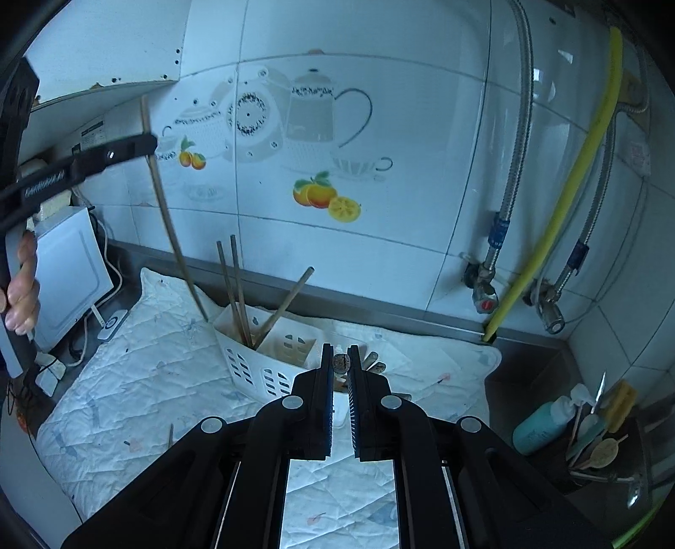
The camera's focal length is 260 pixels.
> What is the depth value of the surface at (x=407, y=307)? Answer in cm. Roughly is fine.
42 cm
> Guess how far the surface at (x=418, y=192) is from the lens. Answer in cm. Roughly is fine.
31 cm
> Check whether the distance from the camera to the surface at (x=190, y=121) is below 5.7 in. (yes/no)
No
